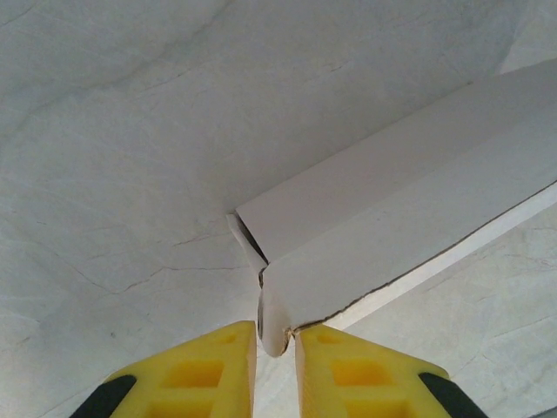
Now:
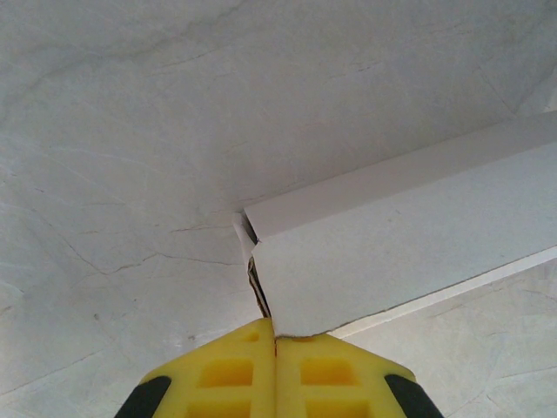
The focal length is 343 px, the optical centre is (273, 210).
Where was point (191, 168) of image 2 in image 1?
[184, 183]
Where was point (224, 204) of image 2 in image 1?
[221, 212]
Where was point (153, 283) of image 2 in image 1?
[163, 296]
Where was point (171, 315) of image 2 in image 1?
[183, 324]
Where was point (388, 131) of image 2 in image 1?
[366, 125]
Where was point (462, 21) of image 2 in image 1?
[422, 12]
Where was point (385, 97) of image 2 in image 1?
[360, 92]
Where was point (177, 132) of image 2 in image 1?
[168, 151]
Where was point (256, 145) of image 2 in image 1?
[244, 154]
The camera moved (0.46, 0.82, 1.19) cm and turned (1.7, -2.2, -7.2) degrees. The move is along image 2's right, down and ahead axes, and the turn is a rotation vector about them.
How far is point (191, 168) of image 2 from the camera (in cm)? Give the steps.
In image 1: (184, 183)
Lens distortion: small
With the camera's turn undone = (184, 183) rotated by (-1.7, 2.2, 7.2) degrees = (201, 183)
Parallax in y = 183 - 168 = 15 px
Pixels from centre = 183 - 210 = -27 px
Depth = (focal length * move down - pixels from centre * move ahead) / parallax = (343 * 0.82 - (-27) * 1.19) / 15 = (281.26 - (-32.13)) / 15 = 313.39 / 15 = 20.9 cm
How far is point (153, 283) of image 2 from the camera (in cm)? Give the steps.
In image 1: (163, 296)
Lens distortion: small
With the camera's turn undone = (163, 296) rotated by (-1.7, 2.2, 7.2) degrees = (166, 292)
Parallax in x = 166 - 153 = 13 px
Pixels from centre = 166 - 273 = -107 px
Depth = (focal length * move right - pixels from centre * move ahead) / parallax = (343 * 0.46 - (-107) * 1.19) / 13 = (157.78 - (-127.33)) / 13 = 285.11 / 13 = 21.9 cm
